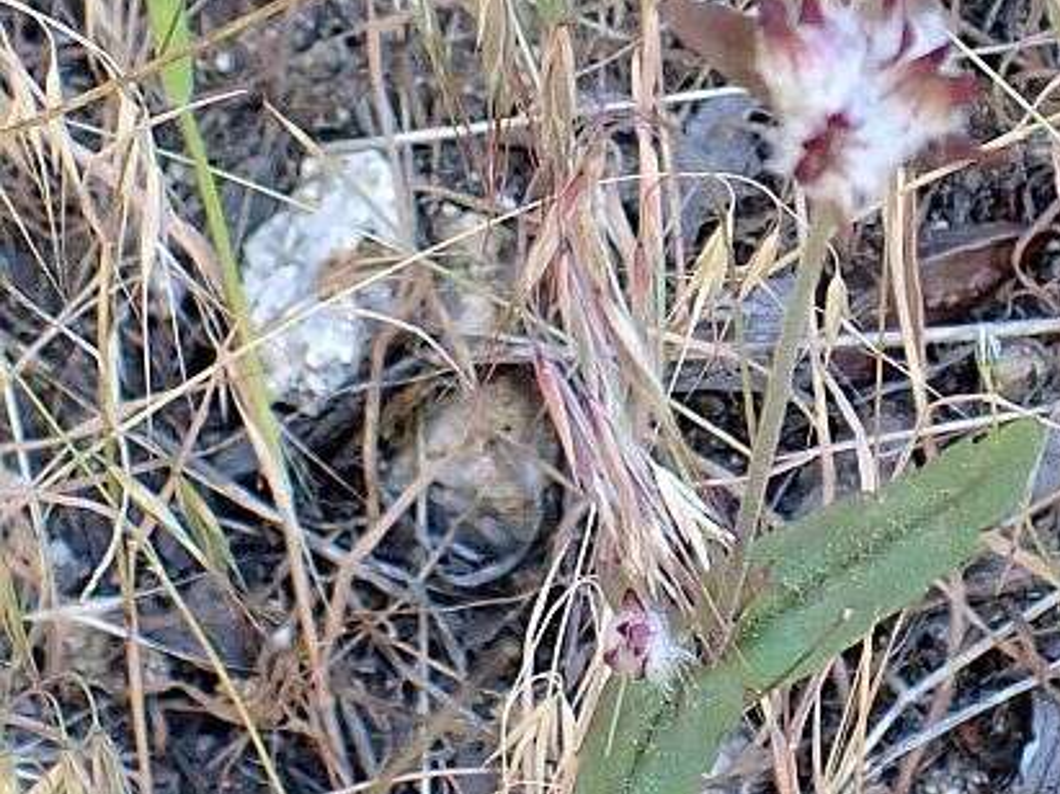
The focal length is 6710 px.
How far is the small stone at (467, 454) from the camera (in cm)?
77.9
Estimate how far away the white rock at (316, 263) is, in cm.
78.0
